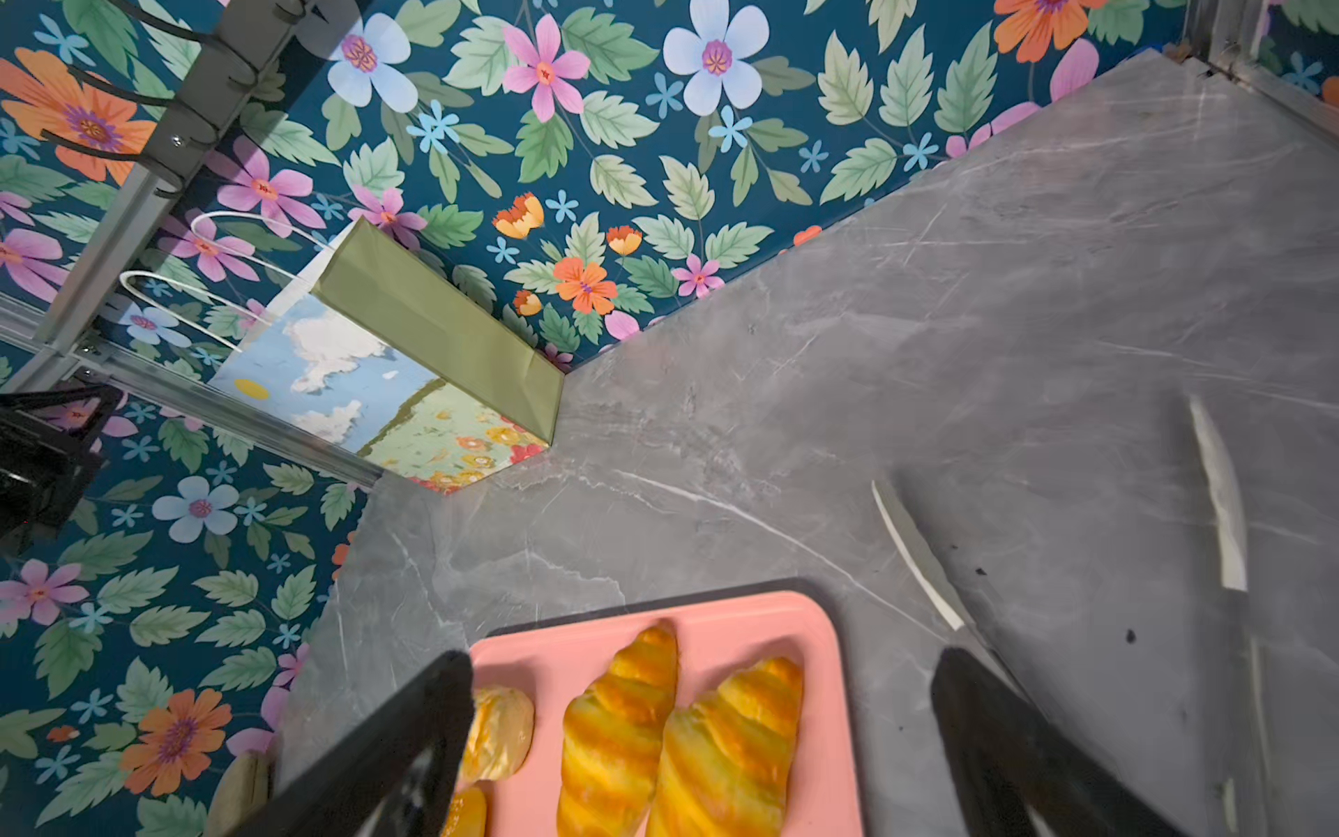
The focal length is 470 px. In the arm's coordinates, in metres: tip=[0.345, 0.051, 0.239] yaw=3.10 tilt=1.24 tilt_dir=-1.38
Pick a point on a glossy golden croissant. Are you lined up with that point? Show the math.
Glossy golden croissant: pixel (727, 751)
Going straight down, the gripper lands at: (946, 762)
Gap right in the picture ≈ -0.100 m
Gap up in the picture ≈ 0.007 m
Picture right, in the arm's axes = (cos(yaw), sin(yaw)) = (cos(3.10), sin(3.10)) = (-0.999, 0.042)
Picture up, in the arm's axes = (-sin(yaw), cos(yaw)) = (-0.042, -0.999)
Move = gap right × picture right + gap up × picture up = -0.100 × (-0.999, 0.042) + 0.007 × (-0.042, -0.999) = (0.100, -0.011) m
New position = tip + move = (0.345, 0.051) + (0.100, -0.011) = (0.445, 0.040) m
Distance to move = √(0.100² + (-0.011)²) = 0.101 m
Lined up (within 0.02 m)? 0.101 ≥ 0.02, so no
